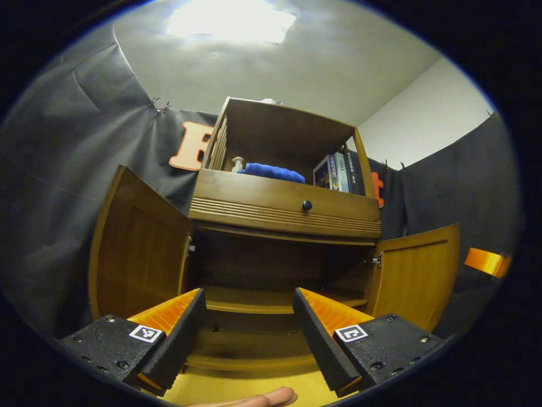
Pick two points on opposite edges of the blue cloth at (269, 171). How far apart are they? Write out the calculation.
Real size ≈ 15.8 cm
Edges: (245, 167), (304, 177)
Size in pixels = sqrt((304 - 245)^2 + (177 - 167)^2) = 60 px
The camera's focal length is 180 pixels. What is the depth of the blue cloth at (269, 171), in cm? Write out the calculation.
Distance = focal length * real size / size in pixels = 180 * 15.8 / 60 = 47.4 cm
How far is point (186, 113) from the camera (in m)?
0.822
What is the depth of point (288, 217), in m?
0.382
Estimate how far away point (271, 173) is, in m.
0.449
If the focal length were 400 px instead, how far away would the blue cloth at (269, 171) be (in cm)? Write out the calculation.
Distance = focal length * real size / size in pixels = 400 * 15.8 / 60 = 105.3 cm
